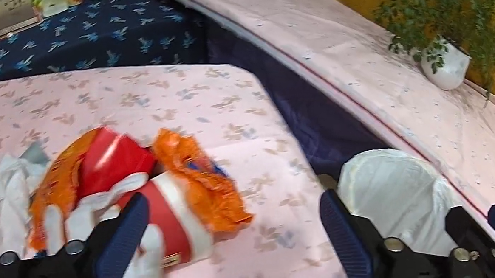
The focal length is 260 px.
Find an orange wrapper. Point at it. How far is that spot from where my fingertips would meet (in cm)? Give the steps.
Where the fingertips would meet: at (232, 189), depth ≈ 13.1 cm
Orange wrapper: at (213, 197), depth ≈ 23.0 cm
Forward = object depth - fingertip depth = 23.0 - 13.1 = 9.9 cm
Right of the fingertips ≈ -1.7 cm
Down from the fingertips ≈ 3.4 cm
Total distance = √(forward² + right² + down²) = √(9.9² + (-1.7)² + 3.4²) = 10.6 cm
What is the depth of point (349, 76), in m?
0.47
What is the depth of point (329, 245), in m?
0.25
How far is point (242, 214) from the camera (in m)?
0.25
